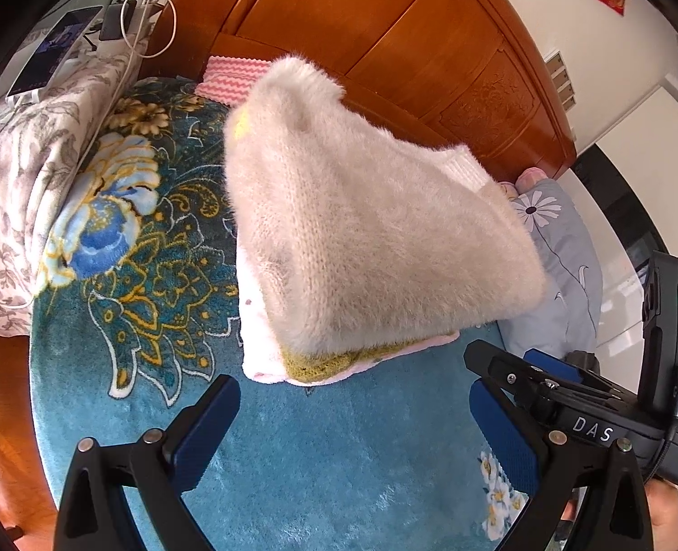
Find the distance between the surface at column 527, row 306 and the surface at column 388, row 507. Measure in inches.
8.9 in
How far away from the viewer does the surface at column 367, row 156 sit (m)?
0.144 m
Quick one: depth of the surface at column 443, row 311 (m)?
0.125 m
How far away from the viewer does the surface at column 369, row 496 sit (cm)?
19.1 cm
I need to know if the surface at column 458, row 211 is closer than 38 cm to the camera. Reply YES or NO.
YES
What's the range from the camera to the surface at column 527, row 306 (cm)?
19.3 cm
